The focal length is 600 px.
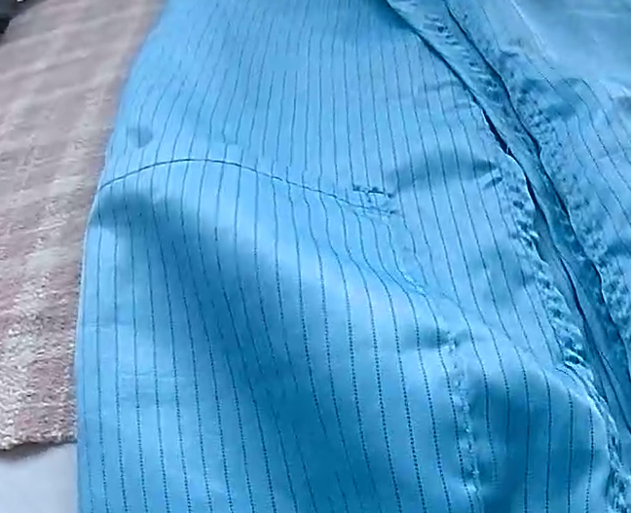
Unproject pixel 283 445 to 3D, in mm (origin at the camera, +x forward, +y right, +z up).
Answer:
(133, -8, -43)

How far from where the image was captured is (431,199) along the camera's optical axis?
0.183 metres

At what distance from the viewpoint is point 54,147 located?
0.795 feet

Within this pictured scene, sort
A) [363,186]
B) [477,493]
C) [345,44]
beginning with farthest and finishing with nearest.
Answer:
[345,44]
[363,186]
[477,493]

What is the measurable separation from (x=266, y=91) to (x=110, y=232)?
86 mm

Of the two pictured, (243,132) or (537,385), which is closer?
(537,385)

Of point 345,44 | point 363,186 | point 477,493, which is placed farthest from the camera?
point 345,44

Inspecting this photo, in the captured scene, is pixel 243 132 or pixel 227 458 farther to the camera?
pixel 243 132

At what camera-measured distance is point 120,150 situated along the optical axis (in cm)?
19.7

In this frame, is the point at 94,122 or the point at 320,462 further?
the point at 94,122

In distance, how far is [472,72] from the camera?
8.85 inches

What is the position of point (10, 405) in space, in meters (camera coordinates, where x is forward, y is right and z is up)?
(0.165, -0.096, -0.039)

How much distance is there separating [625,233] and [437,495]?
0.097 metres

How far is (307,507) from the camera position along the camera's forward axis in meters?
0.125

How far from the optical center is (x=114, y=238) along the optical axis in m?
0.170

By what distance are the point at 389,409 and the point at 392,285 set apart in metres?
0.036

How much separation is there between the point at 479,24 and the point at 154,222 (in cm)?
15.7

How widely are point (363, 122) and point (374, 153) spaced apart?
0.060 ft

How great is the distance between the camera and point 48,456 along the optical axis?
0.154m

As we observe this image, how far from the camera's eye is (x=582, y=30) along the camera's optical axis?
24.5cm

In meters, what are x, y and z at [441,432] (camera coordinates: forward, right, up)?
(0.122, 0.027, -0.037)

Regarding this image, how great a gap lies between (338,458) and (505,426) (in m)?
0.038

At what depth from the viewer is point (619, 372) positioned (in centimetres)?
14.1
